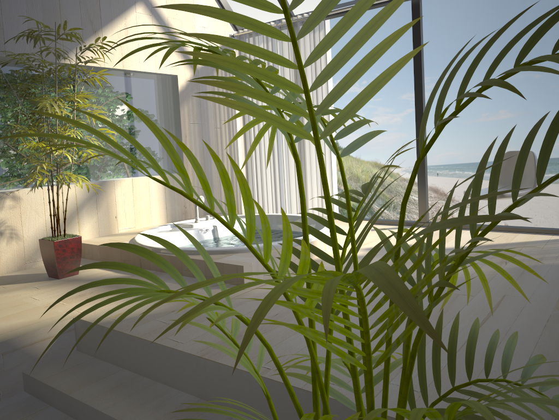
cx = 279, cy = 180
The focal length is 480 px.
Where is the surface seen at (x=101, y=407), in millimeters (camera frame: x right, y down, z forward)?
(-697, 887, 1895)

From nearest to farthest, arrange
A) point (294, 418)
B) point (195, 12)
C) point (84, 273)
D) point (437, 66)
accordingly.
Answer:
point (195, 12), point (294, 418), point (84, 273), point (437, 66)

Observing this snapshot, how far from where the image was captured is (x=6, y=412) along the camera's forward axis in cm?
208

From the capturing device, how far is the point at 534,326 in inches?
79.6

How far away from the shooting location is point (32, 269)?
358 cm

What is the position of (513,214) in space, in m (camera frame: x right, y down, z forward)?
(0.20, 0.03, 0.41)

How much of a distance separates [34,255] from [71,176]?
89 cm

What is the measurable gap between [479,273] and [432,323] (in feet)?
4.64

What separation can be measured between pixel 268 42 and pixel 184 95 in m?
1.07

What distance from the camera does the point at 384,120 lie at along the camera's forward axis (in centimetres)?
1412

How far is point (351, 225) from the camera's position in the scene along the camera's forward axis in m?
0.68

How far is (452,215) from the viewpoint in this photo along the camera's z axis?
14.0 meters

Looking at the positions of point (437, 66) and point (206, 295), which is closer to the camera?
point (206, 295)

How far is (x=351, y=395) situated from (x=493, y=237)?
8.84 feet

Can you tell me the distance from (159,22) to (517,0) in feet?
38.0

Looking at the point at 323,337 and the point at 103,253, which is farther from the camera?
the point at 103,253

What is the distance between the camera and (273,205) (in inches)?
208

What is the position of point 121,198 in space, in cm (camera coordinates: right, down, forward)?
(-140, 16, 427)

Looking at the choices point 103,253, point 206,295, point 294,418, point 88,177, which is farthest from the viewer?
point 88,177

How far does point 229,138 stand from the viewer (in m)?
5.38

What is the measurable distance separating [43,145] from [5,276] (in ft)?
3.26

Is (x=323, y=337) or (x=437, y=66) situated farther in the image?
(x=437, y=66)

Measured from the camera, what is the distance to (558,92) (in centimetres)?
1255
